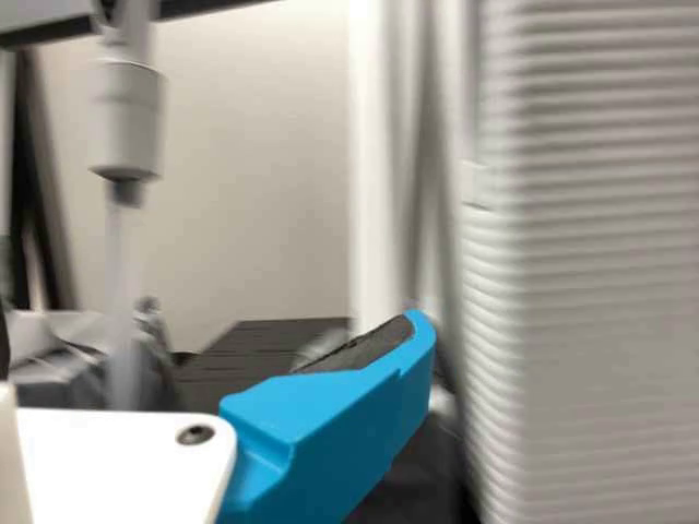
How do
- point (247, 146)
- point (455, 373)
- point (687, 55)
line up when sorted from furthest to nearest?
1. point (247, 146)
2. point (455, 373)
3. point (687, 55)

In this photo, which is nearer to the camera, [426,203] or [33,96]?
[426,203]

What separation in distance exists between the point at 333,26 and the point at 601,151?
2.380ft

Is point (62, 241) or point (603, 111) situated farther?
point (62, 241)

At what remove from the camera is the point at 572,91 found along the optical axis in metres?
0.18

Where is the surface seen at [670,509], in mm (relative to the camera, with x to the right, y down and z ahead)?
(144, 111, 215)

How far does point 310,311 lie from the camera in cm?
88.6

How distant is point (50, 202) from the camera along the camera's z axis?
3.194 feet

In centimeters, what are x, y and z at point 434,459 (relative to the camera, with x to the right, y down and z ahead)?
(4.2, 9.6, 23.4)

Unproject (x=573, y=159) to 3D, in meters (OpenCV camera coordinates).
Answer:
(0.088, -0.040, 0.188)

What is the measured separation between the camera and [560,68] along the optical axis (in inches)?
7.18

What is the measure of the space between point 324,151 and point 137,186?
606 millimetres

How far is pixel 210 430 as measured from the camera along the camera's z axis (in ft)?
0.22

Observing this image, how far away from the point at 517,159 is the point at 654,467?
14.9cm

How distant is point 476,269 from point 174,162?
81.9 centimetres

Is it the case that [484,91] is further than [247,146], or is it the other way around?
[247,146]

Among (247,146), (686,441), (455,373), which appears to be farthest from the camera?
(247,146)

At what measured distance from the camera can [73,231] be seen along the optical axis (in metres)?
0.98

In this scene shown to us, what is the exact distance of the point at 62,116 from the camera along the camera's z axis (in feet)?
3.10

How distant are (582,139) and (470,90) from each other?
53mm

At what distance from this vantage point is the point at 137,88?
9.67 inches

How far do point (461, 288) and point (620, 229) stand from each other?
76 millimetres

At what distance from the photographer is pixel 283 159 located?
862 mm
